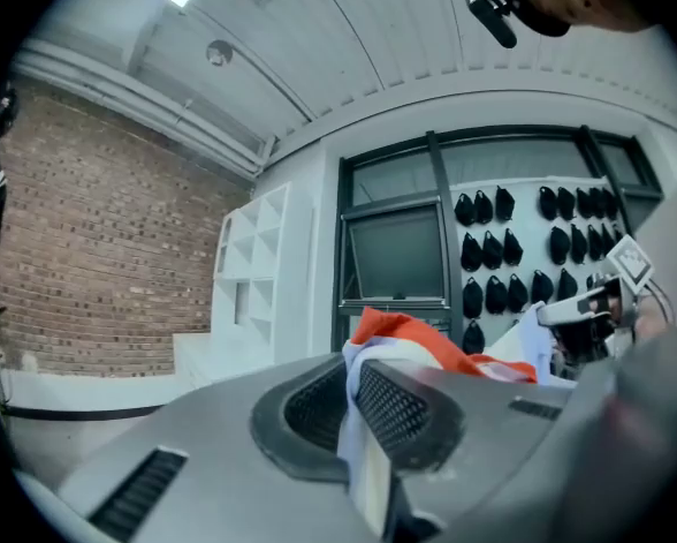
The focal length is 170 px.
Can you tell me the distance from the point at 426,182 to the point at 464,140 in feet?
1.924

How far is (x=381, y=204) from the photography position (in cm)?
134.0

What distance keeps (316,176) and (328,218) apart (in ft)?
1.349

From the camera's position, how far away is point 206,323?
148.3cm

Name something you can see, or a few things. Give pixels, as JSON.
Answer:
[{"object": "orange band", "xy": [420, 336]}]

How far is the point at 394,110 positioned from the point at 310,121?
87.4 cm

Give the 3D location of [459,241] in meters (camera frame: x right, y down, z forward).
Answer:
(0.874, -0.212, 1.075)

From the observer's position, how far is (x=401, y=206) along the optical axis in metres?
1.244

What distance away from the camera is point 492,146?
1.012 m

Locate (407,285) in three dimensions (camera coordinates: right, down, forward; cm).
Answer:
(58.0, 12.1, 140.4)

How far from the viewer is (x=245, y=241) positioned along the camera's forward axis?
4.338ft

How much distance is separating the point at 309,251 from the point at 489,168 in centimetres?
167.7

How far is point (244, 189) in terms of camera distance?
6.161ft

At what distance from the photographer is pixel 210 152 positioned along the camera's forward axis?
1.343 meters

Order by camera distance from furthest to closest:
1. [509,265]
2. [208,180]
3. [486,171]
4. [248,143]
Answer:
1. [248,143]
2. [208,180]
3. [486,171]
4. [509,265]

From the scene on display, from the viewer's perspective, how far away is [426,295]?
131.9 cm

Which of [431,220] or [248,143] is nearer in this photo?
[431,220]

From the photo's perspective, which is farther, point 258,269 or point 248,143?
point 248,143
